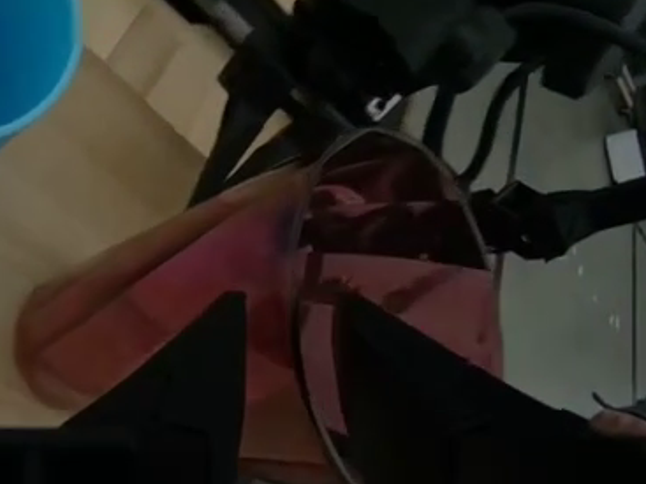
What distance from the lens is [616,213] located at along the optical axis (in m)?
0.656

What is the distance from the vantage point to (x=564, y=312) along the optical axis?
327.3cm

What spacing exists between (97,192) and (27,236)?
43 mm

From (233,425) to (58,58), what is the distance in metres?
0.129

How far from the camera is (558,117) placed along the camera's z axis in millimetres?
3510

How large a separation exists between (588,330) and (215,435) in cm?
375.9

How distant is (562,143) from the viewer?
3463 mm

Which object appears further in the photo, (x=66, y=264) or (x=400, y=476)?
(x=66, y=264)

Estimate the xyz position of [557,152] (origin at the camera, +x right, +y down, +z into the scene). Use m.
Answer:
(1.284, -0.503, 3.361)

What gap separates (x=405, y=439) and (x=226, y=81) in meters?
0.219

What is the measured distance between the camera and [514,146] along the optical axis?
2.930 meters

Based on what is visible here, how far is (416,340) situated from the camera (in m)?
0.086

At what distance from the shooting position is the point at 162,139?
297 mm

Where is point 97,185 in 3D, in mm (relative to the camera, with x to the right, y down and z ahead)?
(-109, -27, 263)

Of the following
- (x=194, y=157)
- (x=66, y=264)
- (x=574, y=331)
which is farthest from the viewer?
(x=574, y=331)

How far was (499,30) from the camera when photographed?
222 mm

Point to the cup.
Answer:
[381,291]
